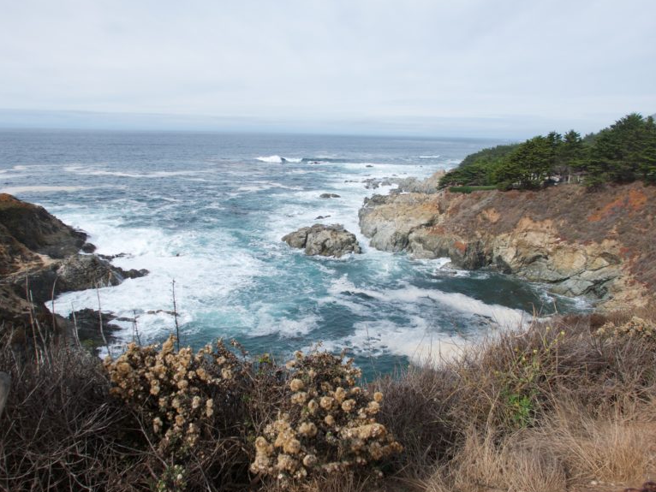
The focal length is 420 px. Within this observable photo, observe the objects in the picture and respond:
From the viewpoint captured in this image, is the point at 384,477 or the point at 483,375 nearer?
the point at 384,477

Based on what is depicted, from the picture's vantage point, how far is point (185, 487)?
318 cm

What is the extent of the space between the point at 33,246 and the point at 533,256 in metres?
29.8

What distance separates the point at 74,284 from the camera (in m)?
20.7

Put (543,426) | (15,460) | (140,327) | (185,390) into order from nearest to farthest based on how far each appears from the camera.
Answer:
1. (15,460)
2. (185,390)
3. (543,426)
4. (140,327)

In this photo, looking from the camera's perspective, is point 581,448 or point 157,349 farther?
point 157,349

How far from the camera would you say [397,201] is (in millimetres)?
38688

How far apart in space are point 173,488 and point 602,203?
3119 centimetres

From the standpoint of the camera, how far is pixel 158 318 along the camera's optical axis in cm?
1846

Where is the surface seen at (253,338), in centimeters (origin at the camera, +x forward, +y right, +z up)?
(1746, -312, -385)

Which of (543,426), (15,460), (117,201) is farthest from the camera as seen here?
(117,201)

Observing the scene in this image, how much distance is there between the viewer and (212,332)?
17724mm

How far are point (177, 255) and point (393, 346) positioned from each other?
16660 millimetres

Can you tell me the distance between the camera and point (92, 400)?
3.80 meters

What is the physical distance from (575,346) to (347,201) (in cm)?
4394

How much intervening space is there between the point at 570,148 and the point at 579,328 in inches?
1196

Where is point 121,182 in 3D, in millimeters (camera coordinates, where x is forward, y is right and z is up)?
(56973, -28066, 8593)

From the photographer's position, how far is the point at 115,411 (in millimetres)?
3707

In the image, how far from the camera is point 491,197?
32.4m

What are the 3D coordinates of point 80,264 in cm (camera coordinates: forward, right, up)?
(2145, -1265, -97)

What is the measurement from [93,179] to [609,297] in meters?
61.5

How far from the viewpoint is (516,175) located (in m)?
32.8

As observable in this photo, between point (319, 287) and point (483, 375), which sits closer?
point (483, 375)
